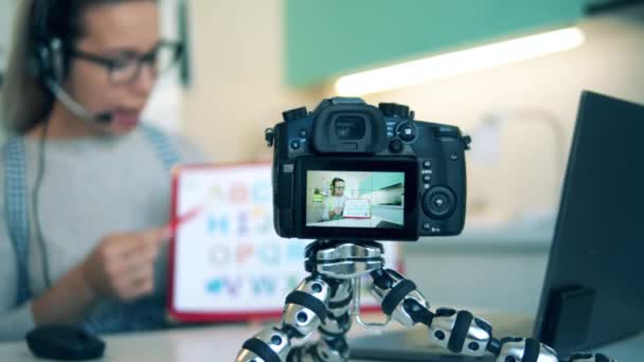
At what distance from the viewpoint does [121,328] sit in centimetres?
94

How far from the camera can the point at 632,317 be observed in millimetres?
657

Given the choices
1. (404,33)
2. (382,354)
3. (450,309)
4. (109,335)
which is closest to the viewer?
(450,309)

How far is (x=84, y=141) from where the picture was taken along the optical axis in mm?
1023

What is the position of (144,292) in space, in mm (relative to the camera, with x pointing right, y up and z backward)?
(-245, -154, -849)

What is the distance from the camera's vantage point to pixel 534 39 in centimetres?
125

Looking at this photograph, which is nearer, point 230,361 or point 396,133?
point 396,133

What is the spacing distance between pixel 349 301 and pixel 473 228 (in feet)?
2.44

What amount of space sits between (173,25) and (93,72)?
86cm

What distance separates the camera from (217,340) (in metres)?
0.74

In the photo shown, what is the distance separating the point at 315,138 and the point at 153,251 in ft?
1.43

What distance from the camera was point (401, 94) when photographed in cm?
169

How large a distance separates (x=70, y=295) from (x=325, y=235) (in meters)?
0.52

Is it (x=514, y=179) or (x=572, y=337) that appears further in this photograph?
(x=514, y=179)

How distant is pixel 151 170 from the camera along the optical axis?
41.9 inches

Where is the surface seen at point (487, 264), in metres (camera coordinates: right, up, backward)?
(0.32, -0.16, -1.20)

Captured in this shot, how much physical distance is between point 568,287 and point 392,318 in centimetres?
17

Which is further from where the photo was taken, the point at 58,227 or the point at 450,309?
the point at 58,227

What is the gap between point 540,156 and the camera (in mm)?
1453

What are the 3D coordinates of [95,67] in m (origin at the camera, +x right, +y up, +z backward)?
(-0.35, 0.18, -0.96)

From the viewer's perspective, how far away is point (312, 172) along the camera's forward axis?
1.59 feet

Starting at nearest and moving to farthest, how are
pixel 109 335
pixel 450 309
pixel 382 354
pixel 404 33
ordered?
1. pixel 450 309
2. pixel 382 354
3. pixel 109 335
4. pixel 404 33

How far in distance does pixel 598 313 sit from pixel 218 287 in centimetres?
47
